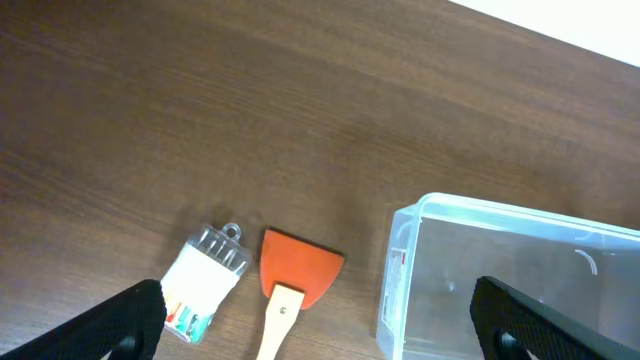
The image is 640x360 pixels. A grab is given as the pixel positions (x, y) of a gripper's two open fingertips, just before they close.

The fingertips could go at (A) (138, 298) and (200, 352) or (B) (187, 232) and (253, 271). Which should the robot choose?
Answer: B

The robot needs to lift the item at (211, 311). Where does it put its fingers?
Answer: [[168, 259], [234, 299]]

